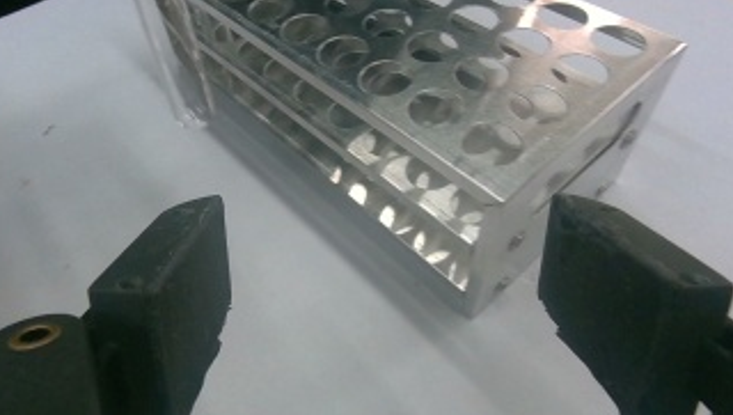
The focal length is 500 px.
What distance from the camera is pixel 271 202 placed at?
242 millimetres

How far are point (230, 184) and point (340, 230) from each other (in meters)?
0.065

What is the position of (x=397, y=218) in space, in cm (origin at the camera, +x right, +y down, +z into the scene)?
(1.3, 0.5, 20.9)

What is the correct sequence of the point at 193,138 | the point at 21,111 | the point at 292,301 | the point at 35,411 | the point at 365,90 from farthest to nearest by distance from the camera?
1. the point at 21,111
2. the point at 193,138
3. the point at 292,301
4. the point at 365,90
5. the point at 35,411

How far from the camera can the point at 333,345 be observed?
195mm

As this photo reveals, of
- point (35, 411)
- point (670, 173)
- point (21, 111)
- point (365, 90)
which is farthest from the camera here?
point (21, 111)

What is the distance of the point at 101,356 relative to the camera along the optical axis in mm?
68

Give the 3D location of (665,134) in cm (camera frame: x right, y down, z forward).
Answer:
(14.8, -3.6, 25.4)

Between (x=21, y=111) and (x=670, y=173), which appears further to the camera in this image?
(x=21, y=111)

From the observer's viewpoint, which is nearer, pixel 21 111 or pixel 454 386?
pixel 454 386

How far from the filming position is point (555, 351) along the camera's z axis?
18.8 centimetres

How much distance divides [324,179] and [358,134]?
2.02 inches

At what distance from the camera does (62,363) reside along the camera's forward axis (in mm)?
60

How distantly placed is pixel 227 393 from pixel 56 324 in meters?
0.129

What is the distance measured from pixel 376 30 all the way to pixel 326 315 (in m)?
0.114

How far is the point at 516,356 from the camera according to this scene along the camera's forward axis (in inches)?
7.39

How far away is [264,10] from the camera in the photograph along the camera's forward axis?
0.697 ft

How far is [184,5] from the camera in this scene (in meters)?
0.248

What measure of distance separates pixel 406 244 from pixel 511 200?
7.1cm

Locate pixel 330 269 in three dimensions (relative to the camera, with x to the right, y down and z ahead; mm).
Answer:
(-16, 27, 216)

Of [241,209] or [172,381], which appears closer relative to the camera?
[172,381]

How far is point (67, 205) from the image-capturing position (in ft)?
0.813

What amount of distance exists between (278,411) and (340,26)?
14.9 cm
